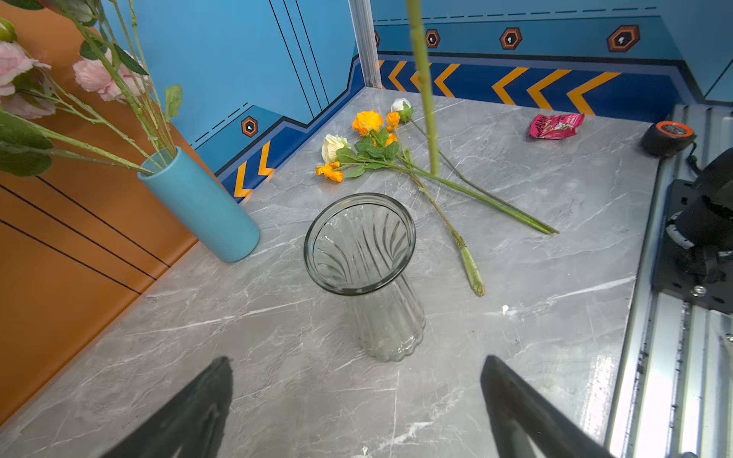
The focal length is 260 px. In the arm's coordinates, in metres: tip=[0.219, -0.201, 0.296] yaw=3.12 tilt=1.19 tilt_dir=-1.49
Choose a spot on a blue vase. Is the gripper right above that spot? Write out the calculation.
Blue vase: at (186, 189)
Going straight down, the gripper lands at: (412, 433)
Error right in the image ~ -0.294 m
Error up in the image ~ 0.280 m
Image right, in the arm's axes = (cos(yaw), sin(yaw)) = (cos(3.12), sin(3.12)) = (-1.000, 0.022)
Image up, in the arm's axes = (-sin(yaw), cos(yaw)) = (-0.022, -1.000)
Move = error right * image right + error up * image up = -0.294 * (-1.000, 0.022) + 0.280 * (-0.022, -1.000) = (0.288, -0.286) m
New position = tip + move = (0.219, -0.201) + (0.288, -0.286) = (0.507, -0.487) m
Length of the move = sqrt(0.288**2 + (-0.286)**2) = 0.406 m
Lined up (within 0.02 m)? 0.406 >= 0.02, so no
